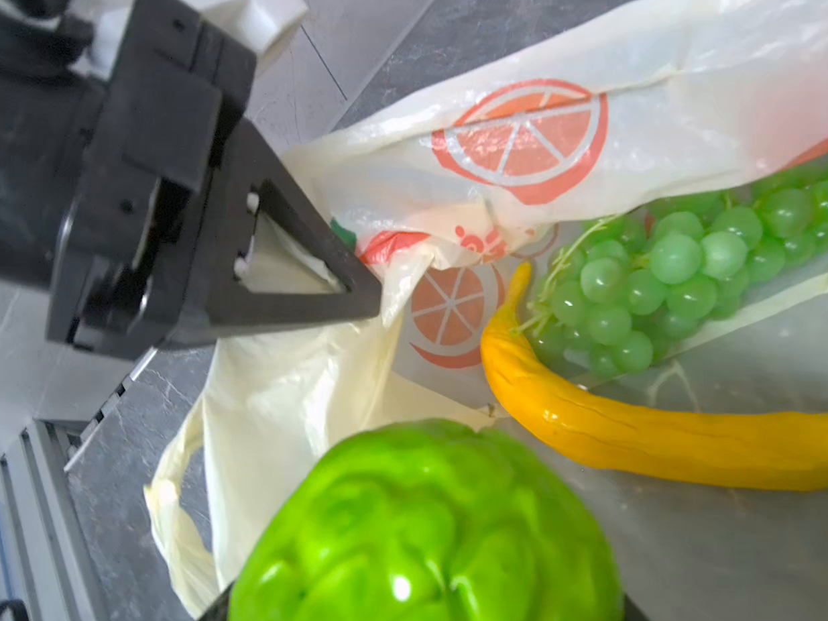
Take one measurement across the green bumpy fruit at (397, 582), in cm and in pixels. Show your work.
True span ≈ 6.6 cm
Opposite edges: (236, 582), (620, 582)
Span in pixels = 620 − 236 = 384 px
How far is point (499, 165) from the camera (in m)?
0.161
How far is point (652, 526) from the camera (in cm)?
19.8
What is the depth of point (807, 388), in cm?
19.4
